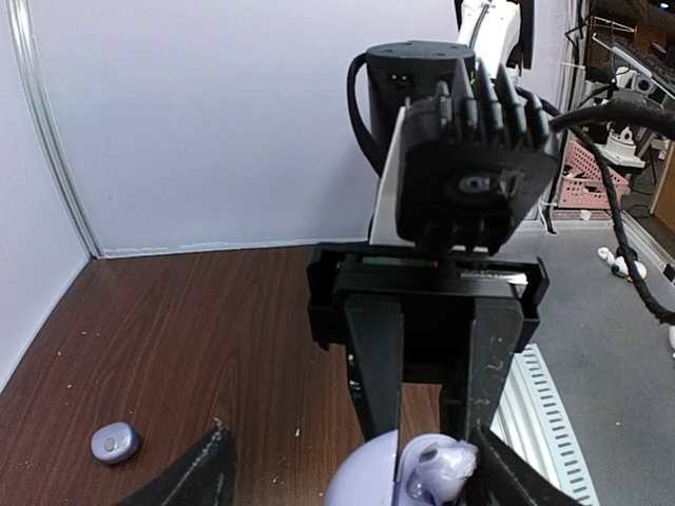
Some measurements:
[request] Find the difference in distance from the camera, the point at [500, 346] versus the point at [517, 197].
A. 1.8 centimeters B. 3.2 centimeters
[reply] B.
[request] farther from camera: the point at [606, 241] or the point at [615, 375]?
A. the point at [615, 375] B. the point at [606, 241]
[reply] B.
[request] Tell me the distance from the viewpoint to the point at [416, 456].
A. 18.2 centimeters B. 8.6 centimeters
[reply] B.
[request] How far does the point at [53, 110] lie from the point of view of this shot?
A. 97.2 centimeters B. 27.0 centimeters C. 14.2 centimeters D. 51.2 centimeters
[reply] D.
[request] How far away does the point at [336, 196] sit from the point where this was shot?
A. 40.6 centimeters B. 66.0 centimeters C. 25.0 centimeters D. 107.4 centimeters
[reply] B.
